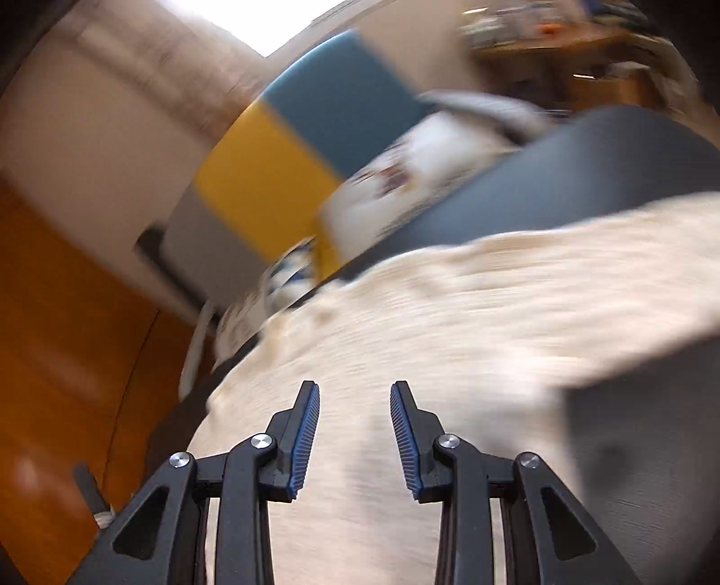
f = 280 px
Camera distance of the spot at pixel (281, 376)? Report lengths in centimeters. ~34 cm.
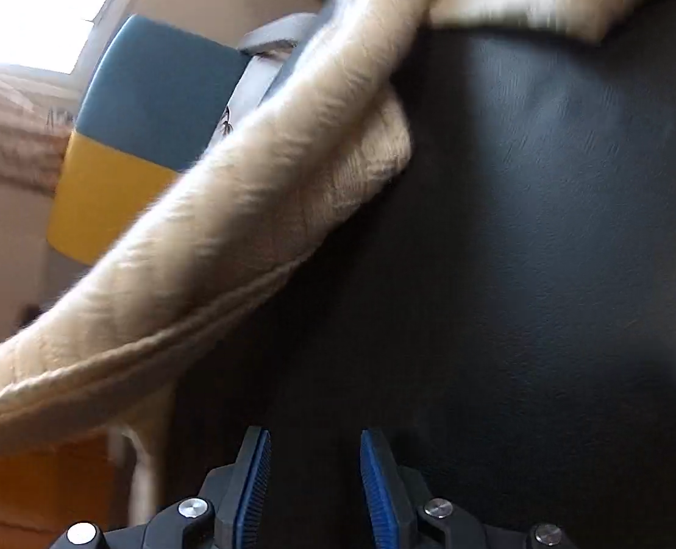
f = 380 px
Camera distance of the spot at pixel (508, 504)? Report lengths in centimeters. ~10 cm.
